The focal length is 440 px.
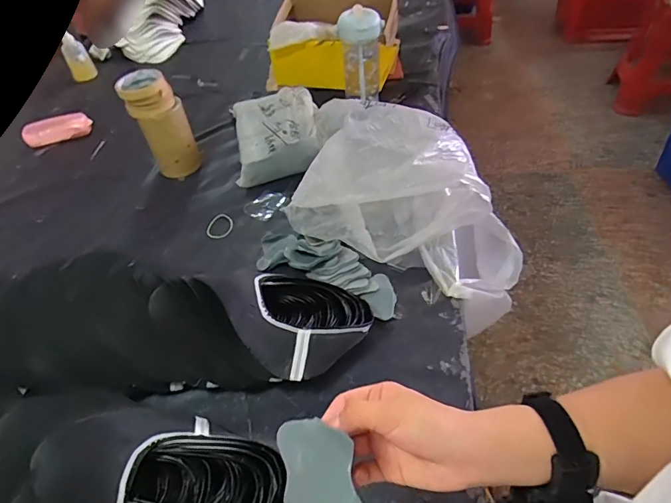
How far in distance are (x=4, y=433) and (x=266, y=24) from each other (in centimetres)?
139.7

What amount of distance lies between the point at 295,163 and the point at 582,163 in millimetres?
1611

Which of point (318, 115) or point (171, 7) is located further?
point (171, 7)

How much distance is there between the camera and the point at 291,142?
2.871 feet

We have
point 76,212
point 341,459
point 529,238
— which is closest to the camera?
point 341,459

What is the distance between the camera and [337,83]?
43.76 inches

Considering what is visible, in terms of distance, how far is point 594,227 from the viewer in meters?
1.731

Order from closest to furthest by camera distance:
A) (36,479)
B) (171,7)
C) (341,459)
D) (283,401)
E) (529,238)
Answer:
1. (341,459)
2. (36,479)
3. (283,401)
4. (171,7)
5. (529,238)

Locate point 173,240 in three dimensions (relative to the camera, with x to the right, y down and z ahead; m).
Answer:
(-0.294, -0.020, 0.804)

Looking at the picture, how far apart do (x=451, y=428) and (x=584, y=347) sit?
128.0 cm

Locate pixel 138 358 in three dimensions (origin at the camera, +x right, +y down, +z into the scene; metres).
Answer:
(-0.246, 0.133, 0.553)

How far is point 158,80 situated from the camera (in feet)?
2.740

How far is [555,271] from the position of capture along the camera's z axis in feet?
5.238

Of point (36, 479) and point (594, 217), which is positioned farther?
point (594, 217)

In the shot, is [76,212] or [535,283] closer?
[76,212]

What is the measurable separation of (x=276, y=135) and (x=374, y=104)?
0.671 ft

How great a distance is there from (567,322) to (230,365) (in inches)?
50.59

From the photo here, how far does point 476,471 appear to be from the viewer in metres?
0.312

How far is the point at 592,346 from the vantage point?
1.381 metres

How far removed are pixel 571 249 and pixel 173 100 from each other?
1473mm

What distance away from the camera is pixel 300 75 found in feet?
3.679

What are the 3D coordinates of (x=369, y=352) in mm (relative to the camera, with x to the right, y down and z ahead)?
(47, 138, 607)

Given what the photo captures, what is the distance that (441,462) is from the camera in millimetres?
314
